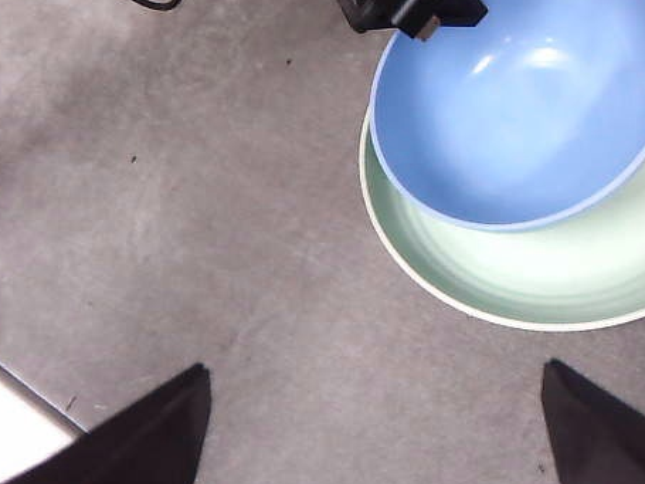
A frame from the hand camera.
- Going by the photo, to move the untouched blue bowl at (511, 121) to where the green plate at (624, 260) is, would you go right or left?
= right
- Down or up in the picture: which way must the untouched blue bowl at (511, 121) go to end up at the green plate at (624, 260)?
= down
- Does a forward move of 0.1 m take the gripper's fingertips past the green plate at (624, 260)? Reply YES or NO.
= NO.
